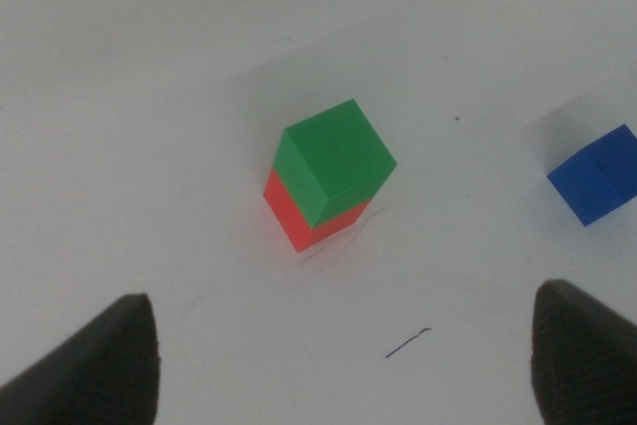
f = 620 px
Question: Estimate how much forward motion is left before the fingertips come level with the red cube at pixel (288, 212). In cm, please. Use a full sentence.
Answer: In the pointing direction, the distance still to close between the jaws and the red cube at pixel (288, 212) is 26.8 centimeters.

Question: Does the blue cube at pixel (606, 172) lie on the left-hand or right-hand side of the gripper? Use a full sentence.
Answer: Relative to the gripper, the blue cube at pixel (606, 172) is on the right.

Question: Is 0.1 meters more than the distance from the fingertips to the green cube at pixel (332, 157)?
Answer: No

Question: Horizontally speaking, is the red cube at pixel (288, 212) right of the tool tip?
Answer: No

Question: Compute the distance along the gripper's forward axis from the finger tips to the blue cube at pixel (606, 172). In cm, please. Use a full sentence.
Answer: Projected onto the approach axis, the distance from the fingertips to the blue cube at pixel (606, 172) comes to 31.7 centimeters.

